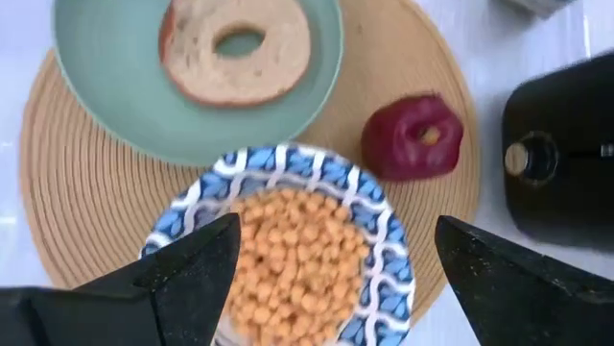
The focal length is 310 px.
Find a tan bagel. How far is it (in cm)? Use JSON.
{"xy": [221, 81], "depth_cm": 22.5}
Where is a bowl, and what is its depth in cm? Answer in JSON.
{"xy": [291, 164], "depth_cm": 21.9}
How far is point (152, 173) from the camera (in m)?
0.241
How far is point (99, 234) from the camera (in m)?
0.233
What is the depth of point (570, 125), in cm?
21.5
